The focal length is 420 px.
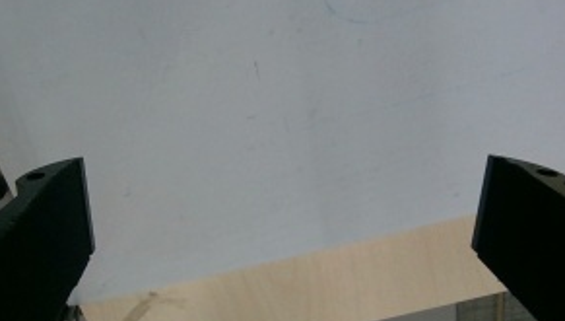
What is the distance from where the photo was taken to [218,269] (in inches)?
15.86

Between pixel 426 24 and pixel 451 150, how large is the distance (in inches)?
4.52

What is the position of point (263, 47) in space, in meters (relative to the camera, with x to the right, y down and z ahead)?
(-0.016, -0.089, 0.331)

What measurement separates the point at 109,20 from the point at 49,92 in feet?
0.253

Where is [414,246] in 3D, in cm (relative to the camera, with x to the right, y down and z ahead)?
(13.3, 8.7, 44.9)

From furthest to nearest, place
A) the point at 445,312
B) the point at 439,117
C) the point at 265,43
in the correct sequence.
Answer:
the point at 445,312 → the point at 439,117 → the point at 265,43

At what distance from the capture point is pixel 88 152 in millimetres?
341

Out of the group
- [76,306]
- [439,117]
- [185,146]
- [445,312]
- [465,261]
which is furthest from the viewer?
[445,312]

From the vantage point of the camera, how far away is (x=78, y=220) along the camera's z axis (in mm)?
103

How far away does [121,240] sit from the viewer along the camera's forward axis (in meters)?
0.376

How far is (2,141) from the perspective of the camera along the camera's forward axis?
327mm

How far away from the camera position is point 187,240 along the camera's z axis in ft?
1.266

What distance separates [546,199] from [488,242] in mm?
25

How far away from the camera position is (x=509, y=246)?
101mm

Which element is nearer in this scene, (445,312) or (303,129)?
(303,129)

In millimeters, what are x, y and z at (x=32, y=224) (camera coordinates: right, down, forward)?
(-49, 13, 78)

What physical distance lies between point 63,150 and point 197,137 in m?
0.114

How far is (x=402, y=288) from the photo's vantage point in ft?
1.535

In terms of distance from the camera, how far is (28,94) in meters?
0.317

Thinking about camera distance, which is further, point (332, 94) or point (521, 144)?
point (521, 144)

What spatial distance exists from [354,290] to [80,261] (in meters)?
0.394

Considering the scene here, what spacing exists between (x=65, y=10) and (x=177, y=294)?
29.0 cm

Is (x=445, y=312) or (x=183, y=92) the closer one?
(x=183, y=92)
